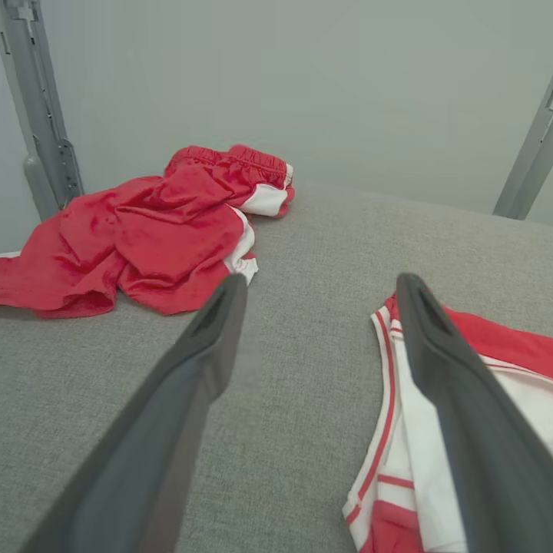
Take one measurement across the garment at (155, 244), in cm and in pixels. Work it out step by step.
Actual span ≈ 26.5 cm
Endpoints: (21, 307), (290, 182)
Span in pixels = √((290 − 21)² + (307 − 182)²) = 297 px
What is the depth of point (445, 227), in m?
0.435
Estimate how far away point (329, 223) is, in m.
0.408
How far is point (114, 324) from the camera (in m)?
0.268
